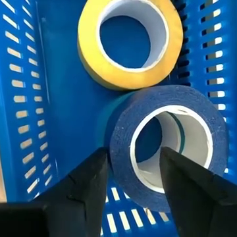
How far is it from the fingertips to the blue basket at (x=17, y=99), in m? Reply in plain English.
Straight-line range from the fingertips to the blue basket at (x=17, y=99): 0.063m.
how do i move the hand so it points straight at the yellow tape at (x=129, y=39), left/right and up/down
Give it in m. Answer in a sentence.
Depth aside, aligning with the yellow tape at (x=129, y=39) needs a move of 0.002m left and 0.055m up.
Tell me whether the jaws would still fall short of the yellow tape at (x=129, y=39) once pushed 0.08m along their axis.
No.
